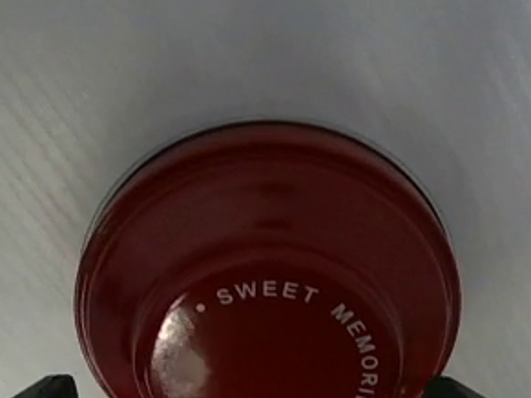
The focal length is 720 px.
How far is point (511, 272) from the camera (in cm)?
16.4
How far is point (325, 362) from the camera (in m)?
0.14
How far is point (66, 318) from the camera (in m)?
0.17
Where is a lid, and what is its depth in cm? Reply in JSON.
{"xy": [267, 300], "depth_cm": 13.5}
